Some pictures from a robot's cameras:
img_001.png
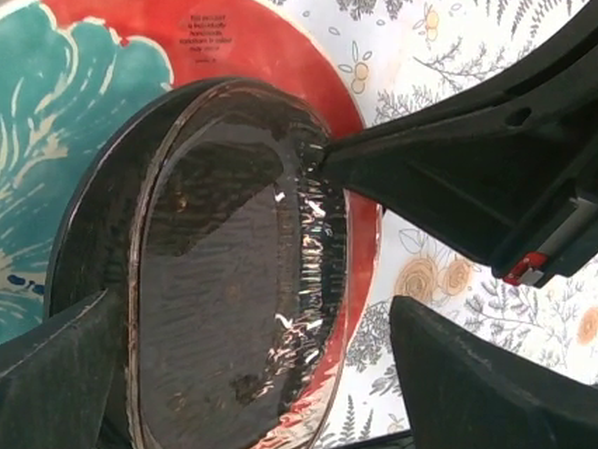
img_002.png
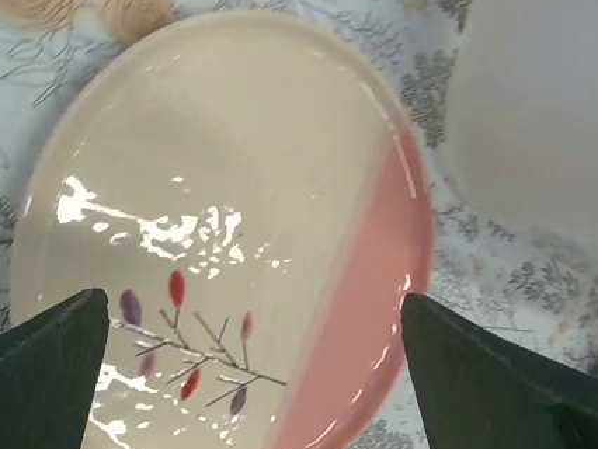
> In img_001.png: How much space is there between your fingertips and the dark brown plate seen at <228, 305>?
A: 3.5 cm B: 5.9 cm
B: 5.9 cm
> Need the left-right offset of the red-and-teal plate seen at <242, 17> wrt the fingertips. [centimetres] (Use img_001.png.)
Left by 0.6 cm
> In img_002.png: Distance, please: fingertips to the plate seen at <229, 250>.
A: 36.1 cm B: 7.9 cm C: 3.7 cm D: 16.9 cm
B: 7.9 cm
